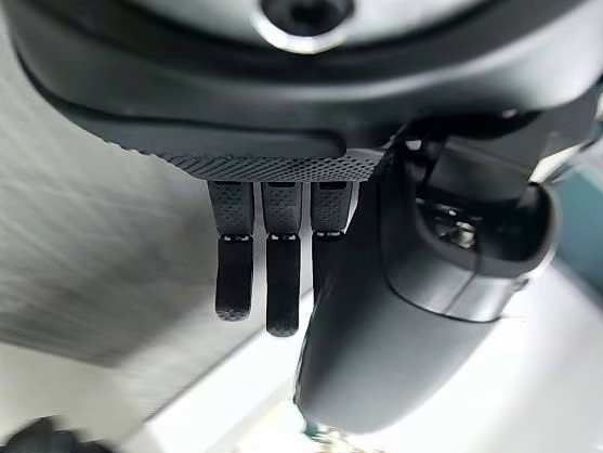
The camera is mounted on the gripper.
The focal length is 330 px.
Point x=379, y=98 closer than 93mm to the lens? Write 1 for yes and 0 for no.
1
Please report the distance between the lens and point x=502, y=214.
64mm
Point x=288, y=180 or point x=384, y=358: which one is farther away from the camera?
Point x=288, y=180
